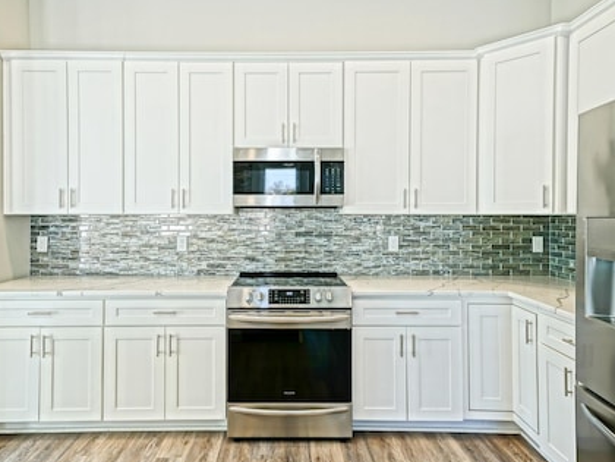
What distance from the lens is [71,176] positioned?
3610 mm

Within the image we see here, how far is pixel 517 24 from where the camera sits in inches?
158

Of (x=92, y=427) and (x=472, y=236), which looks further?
(x=472, y=236)

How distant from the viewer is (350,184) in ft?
12.0

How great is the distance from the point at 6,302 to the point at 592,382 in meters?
3.14

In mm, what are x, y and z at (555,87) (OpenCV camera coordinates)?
(1492, -864, 3254)

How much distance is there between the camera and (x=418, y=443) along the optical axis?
10.7ft

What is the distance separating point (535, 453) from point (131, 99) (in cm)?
340

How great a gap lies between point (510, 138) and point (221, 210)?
1.96 metres

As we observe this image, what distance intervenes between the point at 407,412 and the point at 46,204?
9.15 feet

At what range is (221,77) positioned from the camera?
11.9 feet

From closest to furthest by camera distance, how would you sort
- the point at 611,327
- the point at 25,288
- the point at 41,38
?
1. the point at 611,327
2. the point at 25,288
3. the point at 41,38

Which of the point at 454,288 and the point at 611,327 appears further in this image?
the point at 454,288

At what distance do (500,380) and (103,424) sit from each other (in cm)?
251

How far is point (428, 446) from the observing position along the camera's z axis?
3.22 m

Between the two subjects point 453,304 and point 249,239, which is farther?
point 249,239

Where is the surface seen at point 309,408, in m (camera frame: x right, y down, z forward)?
(0.01, 1.09, 3.24)

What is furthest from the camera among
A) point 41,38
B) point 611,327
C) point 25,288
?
point 41,38

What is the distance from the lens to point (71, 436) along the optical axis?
326 cm

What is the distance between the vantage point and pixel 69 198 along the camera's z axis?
11.9 ft

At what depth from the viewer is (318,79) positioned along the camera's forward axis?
3.65 meters

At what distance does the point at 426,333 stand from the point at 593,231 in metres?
1.65

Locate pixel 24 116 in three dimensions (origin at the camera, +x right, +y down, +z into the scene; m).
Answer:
(-1.95, -0.79, 3.57)
